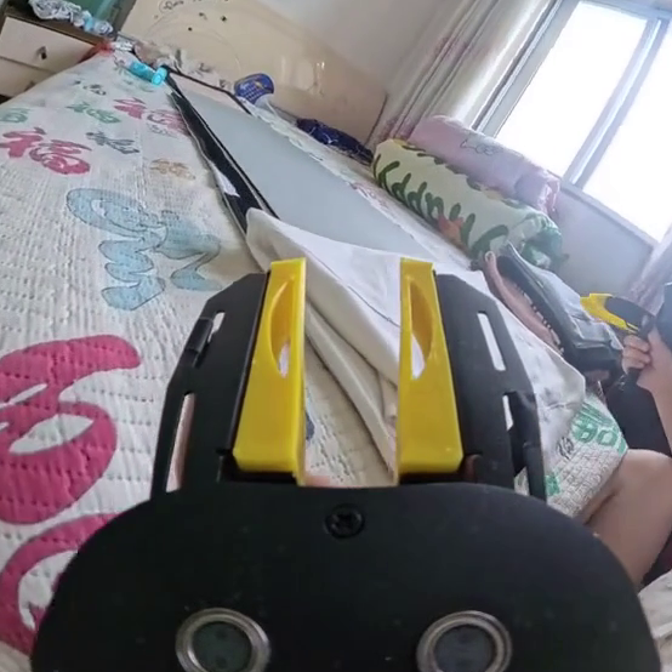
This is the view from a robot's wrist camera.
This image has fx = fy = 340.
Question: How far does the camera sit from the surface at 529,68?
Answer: Roughly 6.8 feet.

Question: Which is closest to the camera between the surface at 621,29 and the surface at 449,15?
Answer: The surface at 621,29.

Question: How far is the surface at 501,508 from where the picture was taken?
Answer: Roughly 0.2 feet.

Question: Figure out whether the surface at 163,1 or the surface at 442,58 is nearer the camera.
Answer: The surface at 163,1.

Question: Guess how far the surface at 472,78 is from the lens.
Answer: Roughly 6.9 feet.

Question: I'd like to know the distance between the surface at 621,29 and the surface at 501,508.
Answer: Roughly 11.8 feet.

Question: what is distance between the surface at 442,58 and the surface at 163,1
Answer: Roughly 8.0 feet.

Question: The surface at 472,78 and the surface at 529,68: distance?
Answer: Roughly 2.1 feet.

